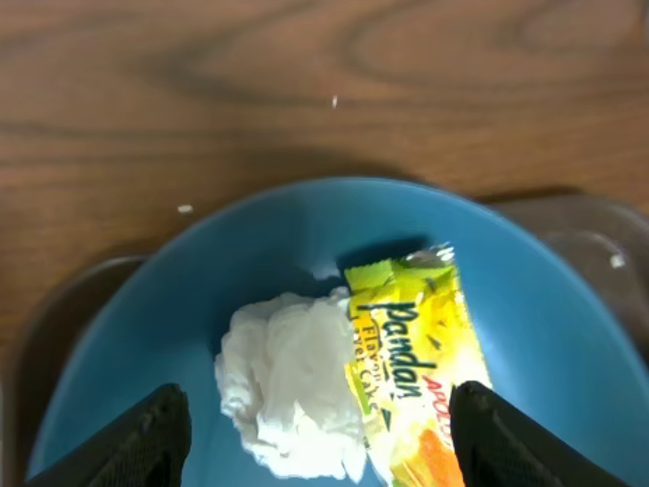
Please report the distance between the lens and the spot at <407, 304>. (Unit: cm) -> 17.8 centimetres.
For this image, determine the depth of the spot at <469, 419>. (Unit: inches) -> 3.4 inches.
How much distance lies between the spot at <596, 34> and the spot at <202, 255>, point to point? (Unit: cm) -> 28.8 centimetres.
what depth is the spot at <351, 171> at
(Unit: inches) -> 9.0 inches.
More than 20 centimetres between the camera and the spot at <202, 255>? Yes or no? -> No.
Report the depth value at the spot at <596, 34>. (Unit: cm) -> 28.9 centimetres.
